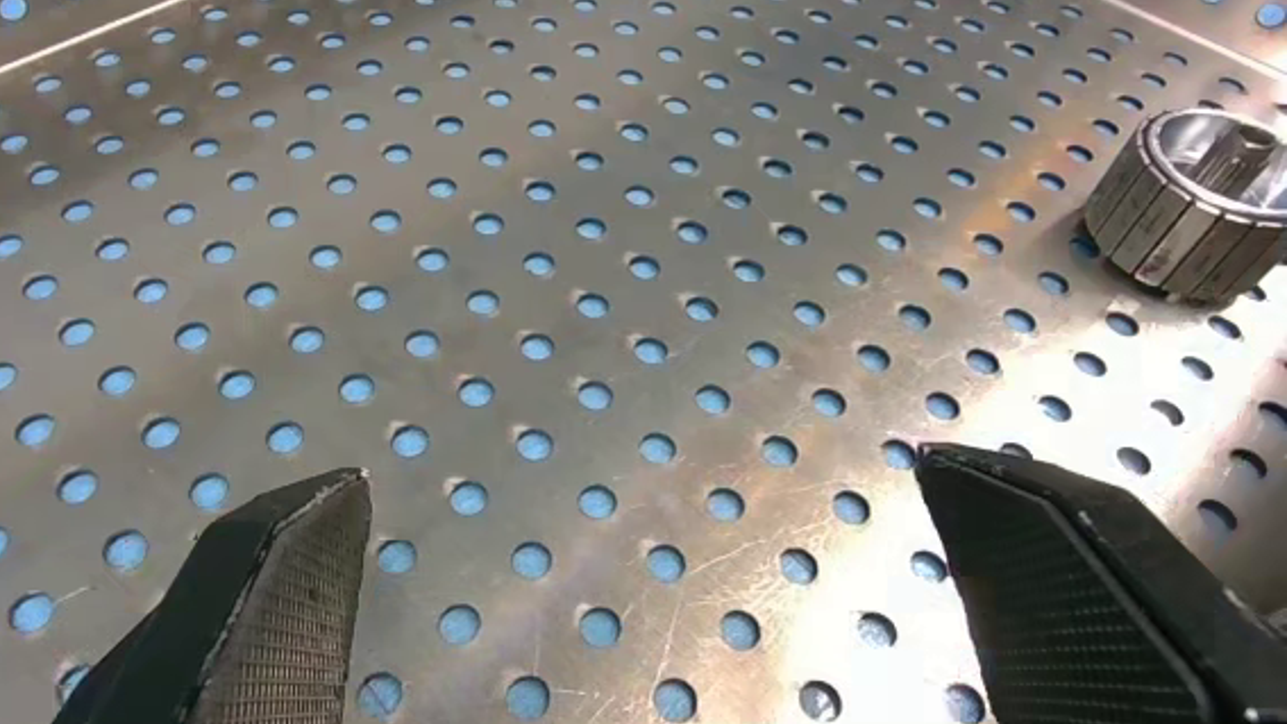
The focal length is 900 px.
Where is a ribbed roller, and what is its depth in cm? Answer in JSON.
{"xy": [1195, 207], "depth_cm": 17.9}
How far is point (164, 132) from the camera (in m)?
0.20
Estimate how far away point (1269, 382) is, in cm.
18.0
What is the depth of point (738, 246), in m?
0.19
